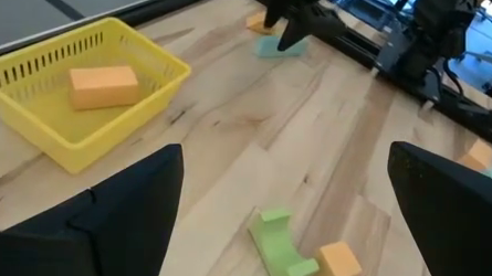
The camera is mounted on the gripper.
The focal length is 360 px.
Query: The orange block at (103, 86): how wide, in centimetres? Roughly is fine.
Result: Best guess: 4 centimetres.
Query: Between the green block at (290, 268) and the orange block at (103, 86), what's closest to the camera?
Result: Looks like the green block.
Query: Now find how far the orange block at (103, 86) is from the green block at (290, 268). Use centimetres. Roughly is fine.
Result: roughly 24 centimetres
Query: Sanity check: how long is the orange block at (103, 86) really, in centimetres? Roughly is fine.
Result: Probably 6 centimetres.
